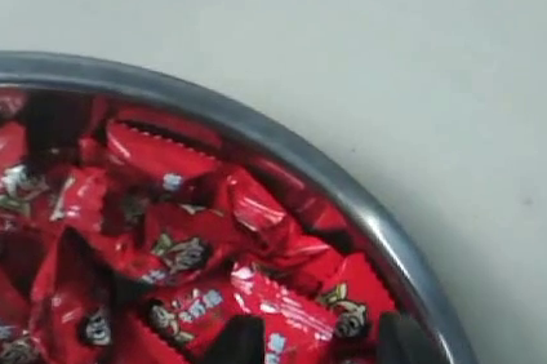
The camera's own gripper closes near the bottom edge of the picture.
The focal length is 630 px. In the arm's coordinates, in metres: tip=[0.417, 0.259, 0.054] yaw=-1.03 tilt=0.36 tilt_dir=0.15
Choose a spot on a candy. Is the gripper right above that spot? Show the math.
Candy: pixel (303, 340)
Where the gripper would land: (299, 315)
Error right in the picture ~ 0.001 m
Error up in the picture ~ -0.005 m
Picture right, in the arm's axes = (cos(yaw), sin(yaw)) = (cos(-1.03), sin(-1.03)) = (0.515, -0.857)
Picture up, in the arm's axes = (-sin(yaw), cos(yaw)) = (0.857, 0.515)
Move = error right * picture right + error up * picture up = 0.001 * (0.515, -0.857) + (-0.005) * (0.857, 0.515) = (-0.004, -0.003) m
New position = tip + move = (0.417, 0.259) + (-0.004, -0.003) = (0.413, 0.256) m
Length of the move = sqrt((-0.004)**2 + (-0.003)**2) = 0.005 m
Lined up (within 0.02 m)? 0.005 < 0.02, so yes
